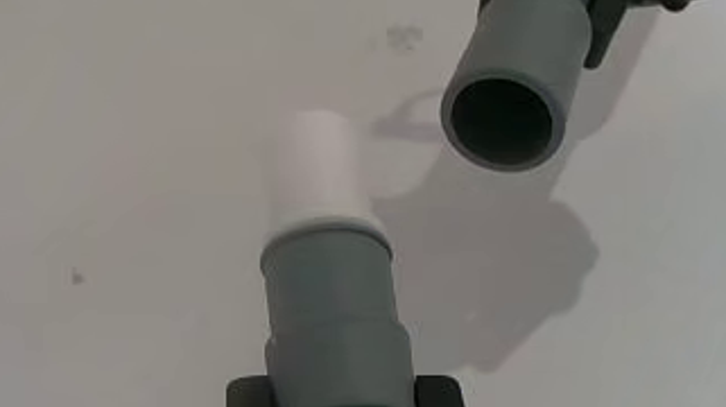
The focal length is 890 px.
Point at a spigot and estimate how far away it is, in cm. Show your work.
Location: (320, 168)
Endpoints: (270, 176), (358, 171)
Apparent size = sqrt((358 - 270)**2 + (176 - 171)**2) = 88 px
Actual size ~ 1.7 cm
Depth = focal length * actual size / apparent size = 890 * 1.7 / 88 = 17.2 cm
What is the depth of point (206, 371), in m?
0.312
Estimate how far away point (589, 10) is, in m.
0.217
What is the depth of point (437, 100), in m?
0.374
